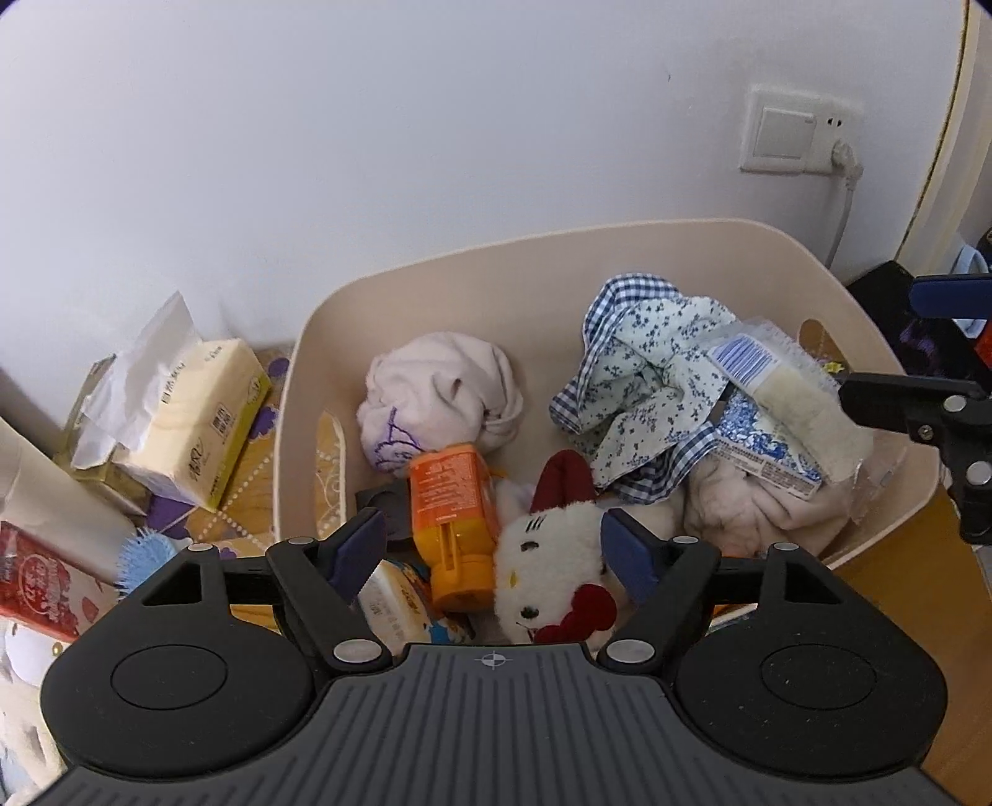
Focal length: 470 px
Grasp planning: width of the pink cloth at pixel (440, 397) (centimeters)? 6.3 centimeters
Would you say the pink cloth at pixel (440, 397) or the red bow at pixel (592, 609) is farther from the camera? The pink cloth
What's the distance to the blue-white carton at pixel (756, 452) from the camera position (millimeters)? 201 millimeters
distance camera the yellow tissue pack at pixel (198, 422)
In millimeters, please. 276 millimeters
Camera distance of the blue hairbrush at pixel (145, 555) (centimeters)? 25.3 centimeters
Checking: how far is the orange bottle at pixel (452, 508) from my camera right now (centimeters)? 22.2 centimeters
